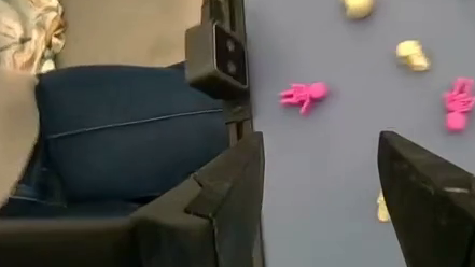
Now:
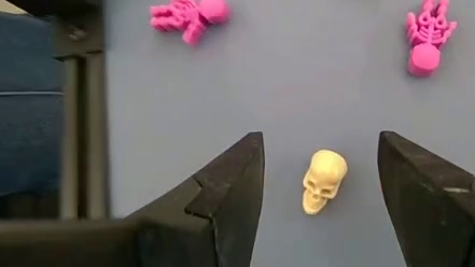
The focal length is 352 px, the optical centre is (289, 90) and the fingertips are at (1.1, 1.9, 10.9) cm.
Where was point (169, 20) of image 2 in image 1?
[291, 100]
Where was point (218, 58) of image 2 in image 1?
[321, 125]
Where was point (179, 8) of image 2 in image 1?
[297, 91]
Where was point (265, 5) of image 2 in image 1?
[350, 88]
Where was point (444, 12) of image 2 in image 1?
[468, 90]
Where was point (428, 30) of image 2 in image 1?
[456, 103]
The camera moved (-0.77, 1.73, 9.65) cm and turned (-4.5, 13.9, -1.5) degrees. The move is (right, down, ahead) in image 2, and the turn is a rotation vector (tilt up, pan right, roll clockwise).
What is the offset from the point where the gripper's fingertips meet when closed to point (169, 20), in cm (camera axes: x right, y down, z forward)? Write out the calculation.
In image 1: (291, 100)
Lens distortion: small
Without the rotation = (291, 100) rotated by (4.5, -13.9, 1.5) degrees = (204, 71)
Parallax in y = 71 - 20 = 51 px
Pixels from centre = 71 - 90 = -19 px
Depth = (focal length · move down - pixels from centre · move ahead) / parallax = (352 · 1.73 - (-19) · 9.65) / 51 = (608.96 - (-183.35)) / 51 = 792.31 / 51 = 15.5 cm
Right of the camera = (x - centre x) · depth / focal length = (169 - 289) · 15.5 / 352 = -5.3 cm
Down from the camera = (y - centre y) · depth / focal length = (20 - 90) · 15.5 / 352 = -3.1 cm
Offset = (right, down, depth) - fingertips = (-5.3, -3.1, 15.5) - (1.1, 1.9, 10.9) = (-6.4, -5.0, 4.6) cm
Between the fingers? no
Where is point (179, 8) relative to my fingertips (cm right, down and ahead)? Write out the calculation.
In image 1: (297, 91)
Lens distortion: small
Without the rotation = (297, 91) rotated by (4.5, -13.9, 1.5) degrees = (211, 62)
Parallax in y = 62 - 8 = 54 px
Pixels from centre = 62 - 90 = -28 px
Depth = (focal length · move down - pixels from centre · move ahead) / parallax = (352 · 1.73 - (-28) · 9.65) / 54 = (608.96 - (-270.2)) / 54 = 879.16 / 54 = 16.3 cm
Right of the camera = (x - centre x) · depth / focal length = (179 - 289) · 16.3 / 352 = -5.1 cm
Down from the camera = (y - centre y) · depth / focal length = (8 - 90) · 16.3 / 352 = -3.8 cm
Offset = (right, down, depth) - fingertips = (-5.1, -3.8, 16.3) - (1.1, 1.9, 10.9) = (-6.2, -5.7, 5.4) cm
Between the fingers? no
